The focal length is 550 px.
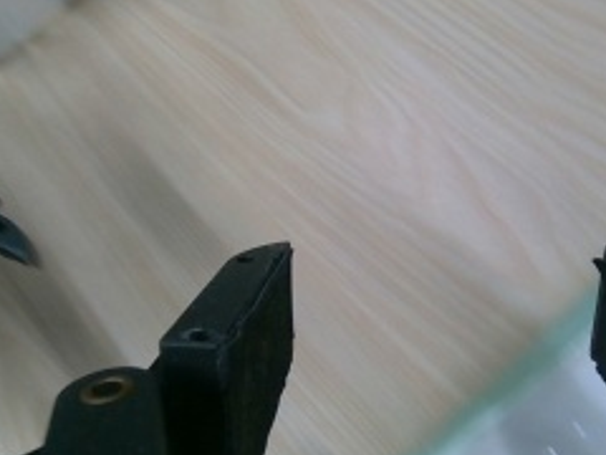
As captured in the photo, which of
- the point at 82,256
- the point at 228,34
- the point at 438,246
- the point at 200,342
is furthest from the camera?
the point at 228,34

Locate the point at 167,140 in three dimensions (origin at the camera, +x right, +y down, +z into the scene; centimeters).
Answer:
(-6.1, -4.0, 26.8)

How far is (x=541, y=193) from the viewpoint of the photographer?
20.0 centimetres

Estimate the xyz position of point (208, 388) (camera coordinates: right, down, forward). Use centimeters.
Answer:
(-1.1, 1.9, 6.8)

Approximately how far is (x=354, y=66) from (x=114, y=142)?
119 millimetres

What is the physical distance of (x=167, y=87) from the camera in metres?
0.282

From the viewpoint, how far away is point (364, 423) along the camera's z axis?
19.1 cm

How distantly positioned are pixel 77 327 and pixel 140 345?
0.105 feet

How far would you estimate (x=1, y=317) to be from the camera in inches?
10.22

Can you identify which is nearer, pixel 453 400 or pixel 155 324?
pixel 453 400

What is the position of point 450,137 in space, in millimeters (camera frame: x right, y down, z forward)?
(61, -37, 222)

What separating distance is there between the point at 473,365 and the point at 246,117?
5.88 inches

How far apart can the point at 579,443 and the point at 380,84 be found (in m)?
0.164

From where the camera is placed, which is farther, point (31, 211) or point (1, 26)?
point (1, 26)

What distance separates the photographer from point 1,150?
29.9 centimetres

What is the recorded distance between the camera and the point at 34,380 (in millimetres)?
242

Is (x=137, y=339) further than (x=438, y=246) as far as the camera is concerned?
Yes

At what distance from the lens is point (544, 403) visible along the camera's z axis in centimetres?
17.3

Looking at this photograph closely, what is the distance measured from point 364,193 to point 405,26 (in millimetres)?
86

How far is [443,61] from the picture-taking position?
0.237 m

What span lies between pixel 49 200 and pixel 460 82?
19.6cm

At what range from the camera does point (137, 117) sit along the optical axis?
0.918ft

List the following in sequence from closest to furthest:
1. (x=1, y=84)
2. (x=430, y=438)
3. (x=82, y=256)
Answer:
(x=430, y=438)
(x=82, y=256)
(x=1, y=84)
